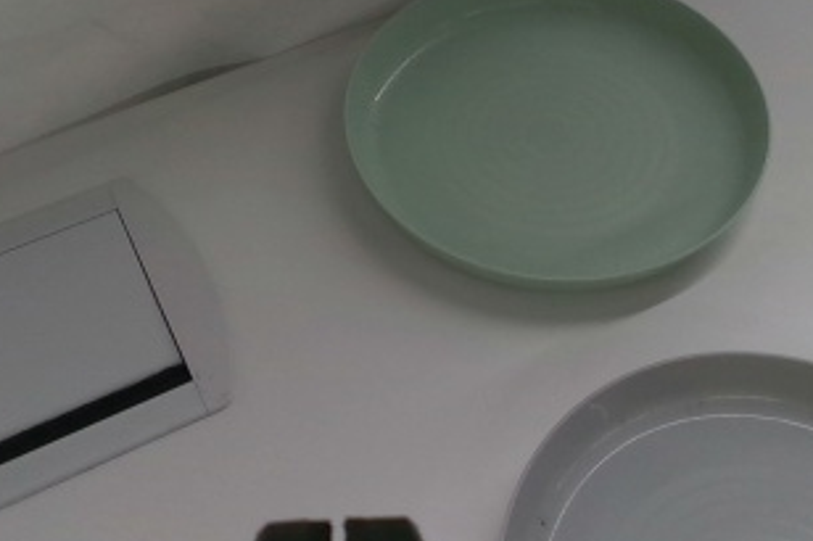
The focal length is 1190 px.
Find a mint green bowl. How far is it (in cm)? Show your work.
Position in the image: (555, 112)
Endpoints: (347, 127), (766, 127)
Size in the image = 766 - 347 = 419 px
Physical size ≈ 18.5 cm
Distance = focal length · physical size / size in the image = 1190 · 18.5 / 419 = 52.5 cm
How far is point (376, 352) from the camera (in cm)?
48.3
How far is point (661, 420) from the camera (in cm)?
45.0
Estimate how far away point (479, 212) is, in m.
0.520
